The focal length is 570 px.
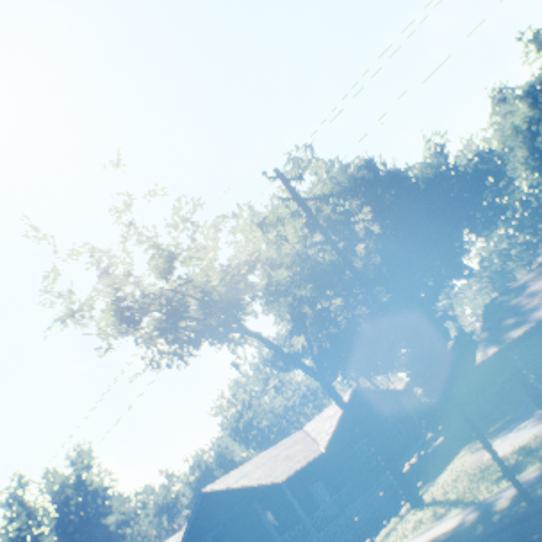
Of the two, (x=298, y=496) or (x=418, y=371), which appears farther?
(x=418, y=371)

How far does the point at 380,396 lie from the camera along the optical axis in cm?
4057

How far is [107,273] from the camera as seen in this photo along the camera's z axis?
25.8 meters

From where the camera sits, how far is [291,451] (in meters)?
34.7

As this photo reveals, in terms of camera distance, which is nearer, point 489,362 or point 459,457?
point 459,457

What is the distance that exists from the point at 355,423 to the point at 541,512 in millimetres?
12932

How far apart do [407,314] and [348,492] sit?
23146 millimetres

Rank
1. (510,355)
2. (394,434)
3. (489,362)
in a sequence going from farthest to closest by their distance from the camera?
(489,362)
(394,434)
(510,355)

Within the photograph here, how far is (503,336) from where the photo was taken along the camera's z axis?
2653 cm

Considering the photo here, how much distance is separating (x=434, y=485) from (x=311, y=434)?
12.1 meters

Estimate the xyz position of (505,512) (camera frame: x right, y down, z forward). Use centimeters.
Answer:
(657, 678, 1516)

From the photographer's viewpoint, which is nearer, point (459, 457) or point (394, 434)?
point (459, 457)

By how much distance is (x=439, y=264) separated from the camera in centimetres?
6050

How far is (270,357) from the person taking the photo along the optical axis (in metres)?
55.8

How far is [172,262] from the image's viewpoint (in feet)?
78.2

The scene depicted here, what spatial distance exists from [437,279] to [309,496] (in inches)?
1176

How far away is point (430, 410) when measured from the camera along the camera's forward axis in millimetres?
50261

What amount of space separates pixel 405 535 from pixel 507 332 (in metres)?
10.9

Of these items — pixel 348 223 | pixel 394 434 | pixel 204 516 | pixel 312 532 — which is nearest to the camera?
pixel 312 532

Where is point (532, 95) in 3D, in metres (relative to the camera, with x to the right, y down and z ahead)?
(26.68, -17.62, 57.58)

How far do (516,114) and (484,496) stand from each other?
191 feet

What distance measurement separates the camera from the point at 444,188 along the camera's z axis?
179ft

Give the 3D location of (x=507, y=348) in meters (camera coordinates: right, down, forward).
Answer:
(11.53, 3.84, 26.86)
